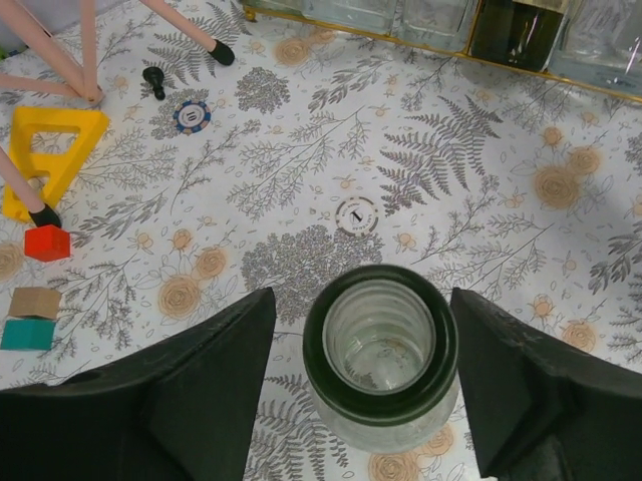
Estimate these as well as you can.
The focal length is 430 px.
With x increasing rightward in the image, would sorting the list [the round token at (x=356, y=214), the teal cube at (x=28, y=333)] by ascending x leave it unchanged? no
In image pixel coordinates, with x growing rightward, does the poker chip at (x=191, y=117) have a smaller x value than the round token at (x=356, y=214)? yes
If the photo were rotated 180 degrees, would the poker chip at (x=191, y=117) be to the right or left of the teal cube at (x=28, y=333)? left
